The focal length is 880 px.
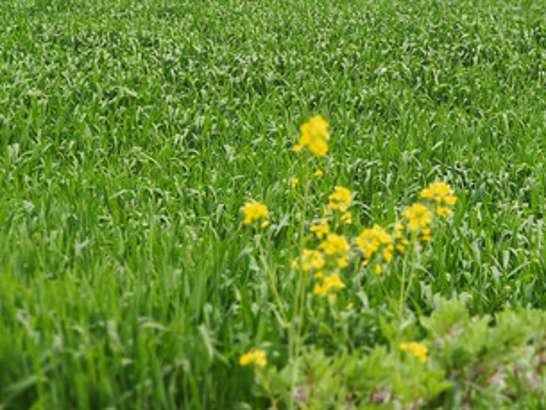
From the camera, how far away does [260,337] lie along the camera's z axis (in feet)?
9.77

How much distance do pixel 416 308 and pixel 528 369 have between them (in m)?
0.86

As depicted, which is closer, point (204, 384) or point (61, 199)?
point (204, 384)

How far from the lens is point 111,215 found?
540 centimetres

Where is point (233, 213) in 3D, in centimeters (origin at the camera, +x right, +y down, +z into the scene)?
(-25, 6, 572)

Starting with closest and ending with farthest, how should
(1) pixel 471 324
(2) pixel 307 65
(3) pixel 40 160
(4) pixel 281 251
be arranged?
(1) pixel 471 324 < (4) pixel 281 251 < (3) pixel 40 160 < (2) pixel 307 65

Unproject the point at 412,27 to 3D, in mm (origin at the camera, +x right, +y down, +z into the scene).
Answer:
(2068, -2614, 13015)

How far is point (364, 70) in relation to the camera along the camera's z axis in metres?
10.5

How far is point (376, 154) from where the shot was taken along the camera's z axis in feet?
23.4

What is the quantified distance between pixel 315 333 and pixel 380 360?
0.54 metres

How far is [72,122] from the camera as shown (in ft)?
26.1

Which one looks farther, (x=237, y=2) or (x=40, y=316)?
(x=237, y=2)

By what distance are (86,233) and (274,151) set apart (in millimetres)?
2687

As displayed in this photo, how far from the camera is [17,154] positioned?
7.11m

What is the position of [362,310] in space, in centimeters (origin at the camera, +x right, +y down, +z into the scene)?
(35, 41, 340)

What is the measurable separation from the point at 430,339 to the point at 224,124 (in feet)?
17.2

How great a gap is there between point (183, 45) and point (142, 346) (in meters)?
8.74

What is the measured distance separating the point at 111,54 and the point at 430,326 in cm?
859

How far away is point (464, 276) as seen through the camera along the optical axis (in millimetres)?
4654

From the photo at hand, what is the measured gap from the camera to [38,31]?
1209 centimetres

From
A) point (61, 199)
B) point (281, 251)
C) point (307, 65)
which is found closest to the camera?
point (281, 251)

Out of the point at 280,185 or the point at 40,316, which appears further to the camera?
the point at 280,185

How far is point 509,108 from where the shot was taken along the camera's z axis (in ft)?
29.6
